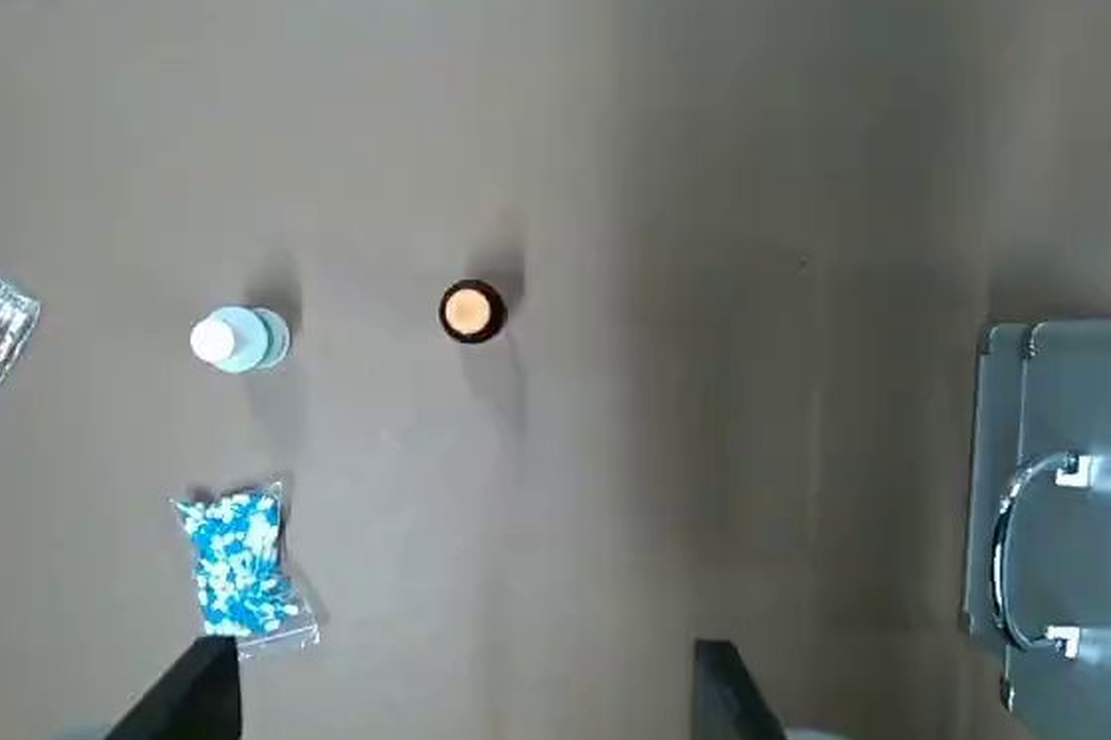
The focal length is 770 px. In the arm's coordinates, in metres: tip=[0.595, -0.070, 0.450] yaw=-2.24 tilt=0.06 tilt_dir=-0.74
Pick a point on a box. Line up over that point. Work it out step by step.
Box: at (1064, 510)
Going straight down, the gripper lands at: (508, 426)
Offset right in the image ~ 0.318 m
Offset up in the image ~ -0.031 m
Image right, in the arm's axes = (cos(yaw), sin(yaw)) = (cos(-2.24), sin(-2.24)) = (-0.620, -0.784)
Image up, in the arm's axes = (-sin(yaw), cos(yaw)) = (0.784, -0.620)
Move = offset right * image right + offset up * image up = 0.318 * (-0.620, -0.784) + (-0.031) * (0.784, -0.620) = (-0.221, -0.230) m
Target = tip + move = (0.595, -0.070) + (-0.221, -0.230) = (0.374, -0.300) m
Distance to move = sqrt((-0.221)**2 + (-0.230)**2) = 0.319 m
Lined up before the move (within 0.02 m)? 0.319 >= 0.02, so no
